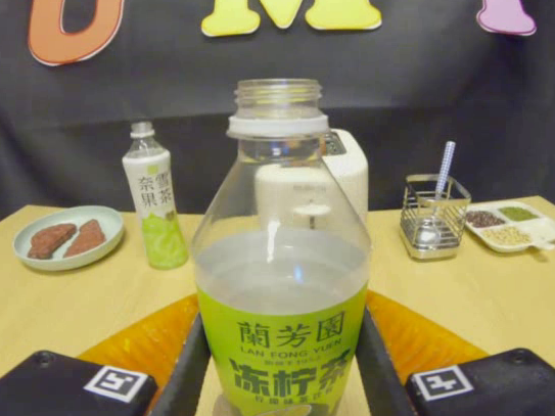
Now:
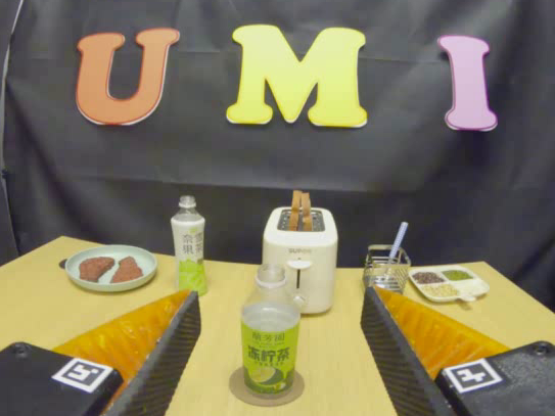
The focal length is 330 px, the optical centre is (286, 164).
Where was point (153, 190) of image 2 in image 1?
[119, 131]
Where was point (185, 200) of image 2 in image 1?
[139, 128]
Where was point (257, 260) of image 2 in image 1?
[251, 208]
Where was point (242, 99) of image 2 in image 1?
[220, 8]
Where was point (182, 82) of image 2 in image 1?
[146, 1]
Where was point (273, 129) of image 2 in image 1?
[262, 38]
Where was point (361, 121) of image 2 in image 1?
[374, 21]
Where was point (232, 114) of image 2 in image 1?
[209, 27]
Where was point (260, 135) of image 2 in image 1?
[246, 48]
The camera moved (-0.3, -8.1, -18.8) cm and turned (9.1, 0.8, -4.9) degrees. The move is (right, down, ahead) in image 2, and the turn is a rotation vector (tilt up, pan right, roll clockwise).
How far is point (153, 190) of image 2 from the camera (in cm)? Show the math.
In image 1: (119, 131)
Lens distortion: too large to triangulate
Estimated depth ≈ 80.4 cm
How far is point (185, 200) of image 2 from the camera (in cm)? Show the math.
In image 1: (139, 128)
Lens distortion: too large to triangulate
Estimated depth ≈ 56.6 cm
